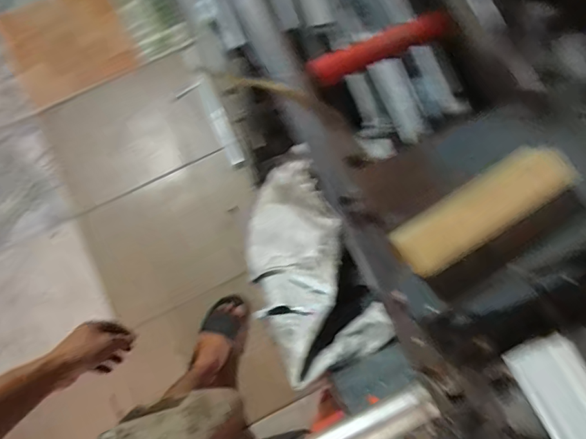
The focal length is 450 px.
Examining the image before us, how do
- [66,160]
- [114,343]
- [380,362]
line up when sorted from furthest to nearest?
[66,160], [380,362], [114,343]

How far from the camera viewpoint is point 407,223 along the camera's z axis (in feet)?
1.69

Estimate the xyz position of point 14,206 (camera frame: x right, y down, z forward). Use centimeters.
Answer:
(-98.4, -4.7, 158.9)

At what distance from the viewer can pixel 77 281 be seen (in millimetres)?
1572

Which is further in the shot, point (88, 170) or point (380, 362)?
point (88, 170)

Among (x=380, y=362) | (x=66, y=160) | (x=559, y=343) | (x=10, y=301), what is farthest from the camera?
(x=66, y=160)

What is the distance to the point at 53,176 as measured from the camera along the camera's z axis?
1621 mm

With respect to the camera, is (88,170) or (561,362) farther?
(88,170)

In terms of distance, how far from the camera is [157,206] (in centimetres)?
161.3

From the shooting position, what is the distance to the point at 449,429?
625 millimetres

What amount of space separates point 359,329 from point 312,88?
457 mm

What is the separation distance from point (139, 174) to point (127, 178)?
0.149 ft

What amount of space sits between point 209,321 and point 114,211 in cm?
55.1

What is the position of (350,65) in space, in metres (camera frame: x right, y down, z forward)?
(0.084, -0.225, 0.655)

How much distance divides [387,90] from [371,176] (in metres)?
0.31

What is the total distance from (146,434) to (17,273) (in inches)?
48.05

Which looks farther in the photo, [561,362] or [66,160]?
[66,160]

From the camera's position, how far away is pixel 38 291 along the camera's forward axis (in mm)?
1567

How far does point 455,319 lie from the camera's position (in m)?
0.60

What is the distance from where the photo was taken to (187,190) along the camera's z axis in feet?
5.36

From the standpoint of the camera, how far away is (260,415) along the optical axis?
4.762ft

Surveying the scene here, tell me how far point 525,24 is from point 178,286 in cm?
125.9

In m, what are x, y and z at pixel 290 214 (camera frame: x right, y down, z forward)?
(-0.006, -0.013, 1.088)
